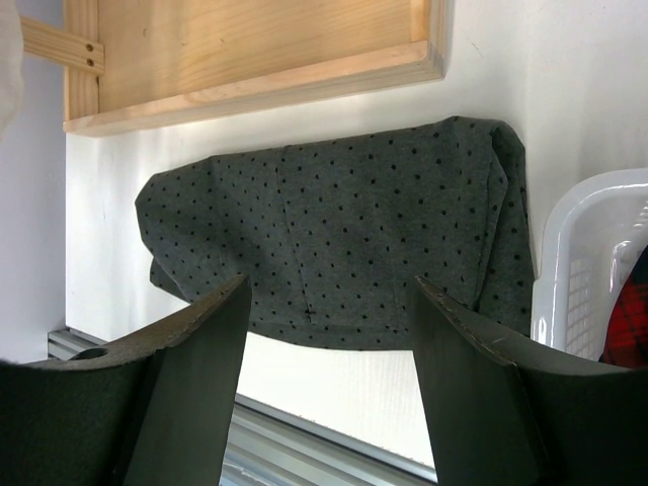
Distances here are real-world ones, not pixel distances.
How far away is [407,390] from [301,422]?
142 mm

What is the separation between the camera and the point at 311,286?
1.386 feet

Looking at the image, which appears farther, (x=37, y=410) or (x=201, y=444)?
(x=201, y=444)

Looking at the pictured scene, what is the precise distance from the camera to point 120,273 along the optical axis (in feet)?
2.102

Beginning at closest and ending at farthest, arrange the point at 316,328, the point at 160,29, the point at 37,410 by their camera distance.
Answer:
the point at 37,410
the point at 316,328
the point at 160,29

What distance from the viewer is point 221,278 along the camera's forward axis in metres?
0.470

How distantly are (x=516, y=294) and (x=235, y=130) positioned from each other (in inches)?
14.23

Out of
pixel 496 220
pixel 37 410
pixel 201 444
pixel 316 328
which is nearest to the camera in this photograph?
pixel 37 410

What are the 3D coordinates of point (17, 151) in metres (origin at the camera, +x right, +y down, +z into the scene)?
(-0.538, -0.173, 0.728)

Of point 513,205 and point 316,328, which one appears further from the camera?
point 316,328

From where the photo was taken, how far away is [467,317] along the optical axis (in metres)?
0.101

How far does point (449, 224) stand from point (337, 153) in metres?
0.125

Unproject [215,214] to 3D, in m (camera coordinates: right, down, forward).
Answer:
(-0.122, -0.039, 0.477)

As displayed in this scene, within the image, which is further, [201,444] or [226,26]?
[226,26]

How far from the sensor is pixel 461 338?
92 mm

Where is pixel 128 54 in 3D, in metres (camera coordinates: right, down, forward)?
(-0.290, -0.295, 0.615)

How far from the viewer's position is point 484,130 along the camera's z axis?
0.308 m

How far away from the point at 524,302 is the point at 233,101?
34.6 centimetres

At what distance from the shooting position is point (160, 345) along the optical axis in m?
0.079

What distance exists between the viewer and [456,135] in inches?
12.91

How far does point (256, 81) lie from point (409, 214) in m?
0.200

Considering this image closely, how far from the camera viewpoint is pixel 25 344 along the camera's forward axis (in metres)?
0.778

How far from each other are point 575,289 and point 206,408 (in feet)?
0.777
